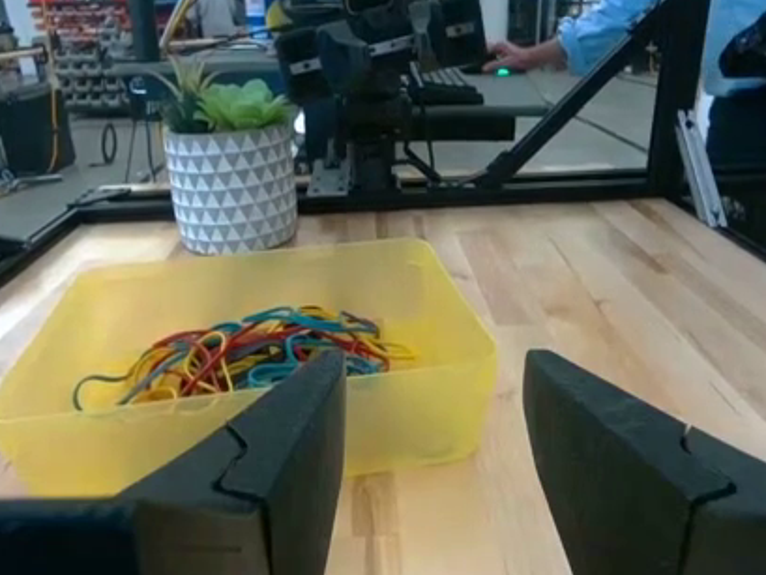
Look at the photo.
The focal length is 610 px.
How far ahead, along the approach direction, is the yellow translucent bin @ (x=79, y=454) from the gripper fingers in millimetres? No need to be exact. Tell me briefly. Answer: Looks like 124 mm.
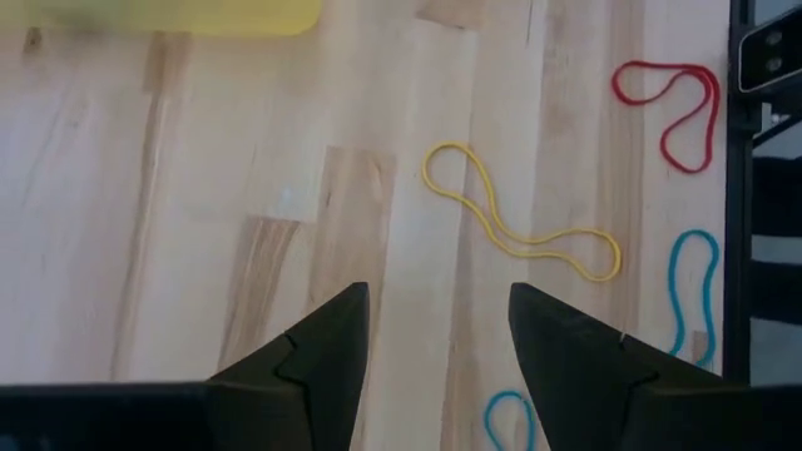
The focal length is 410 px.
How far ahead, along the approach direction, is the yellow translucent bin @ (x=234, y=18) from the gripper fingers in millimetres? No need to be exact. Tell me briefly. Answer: Looks like 178 mm.
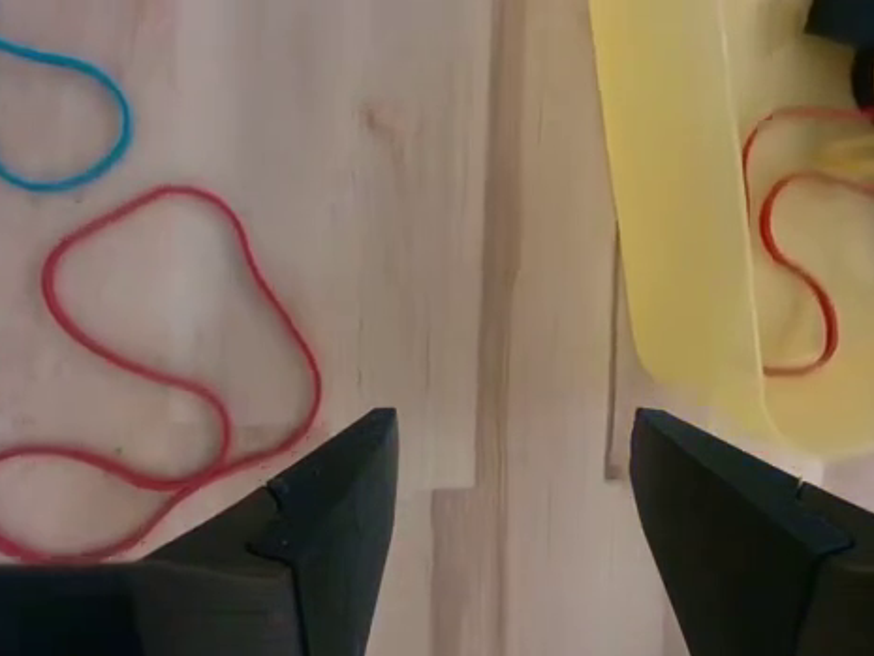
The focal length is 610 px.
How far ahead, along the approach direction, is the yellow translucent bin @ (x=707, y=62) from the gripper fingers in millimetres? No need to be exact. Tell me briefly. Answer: Looks like 53 mm.
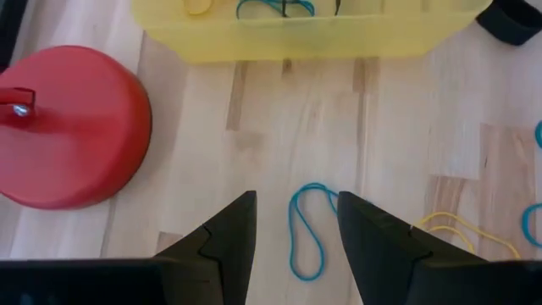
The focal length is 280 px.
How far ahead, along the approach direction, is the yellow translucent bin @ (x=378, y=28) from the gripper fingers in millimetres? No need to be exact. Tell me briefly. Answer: Looks like 121 mm.
